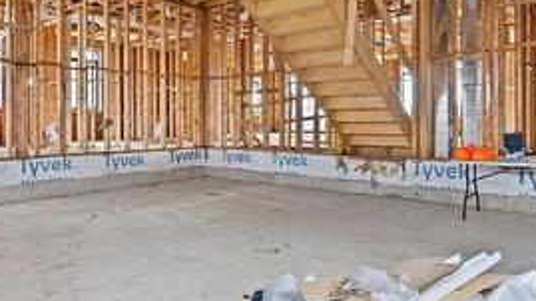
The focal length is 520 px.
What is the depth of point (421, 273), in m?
2.752
